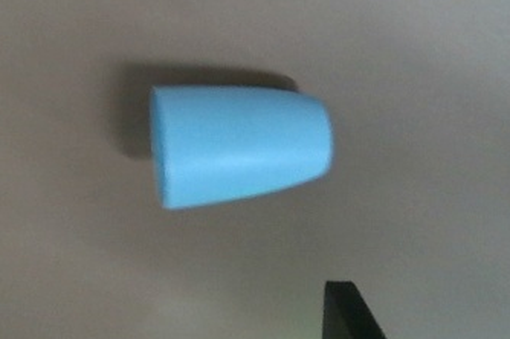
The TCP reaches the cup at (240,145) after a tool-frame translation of 4 centimeters to the right, 1 centimeter up and 18 centimeters forward.
